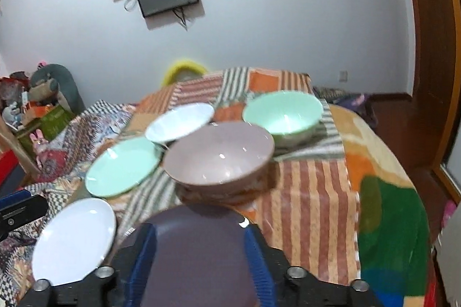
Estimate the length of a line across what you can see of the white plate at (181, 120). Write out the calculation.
Real size ≈ 14.4 cm
Edges: (148, 139), (211, 105)
Apparent size = √((211 − 148)² + (139 − 105)²) = 72 px
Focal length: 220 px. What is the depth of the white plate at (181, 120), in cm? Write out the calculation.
Distance from the camera = focal length × real size ÷ apparent size = 220 × 14.4 ÷ 72 = 44.0 cm
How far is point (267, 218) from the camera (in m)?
0.248
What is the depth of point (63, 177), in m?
0.848
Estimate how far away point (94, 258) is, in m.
0.295
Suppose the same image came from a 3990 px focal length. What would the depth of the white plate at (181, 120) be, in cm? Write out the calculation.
Distance from the camera = focal length × real size ÷ apparent size = 3990 × 14.4 ÷ 72 = 798.0 cm
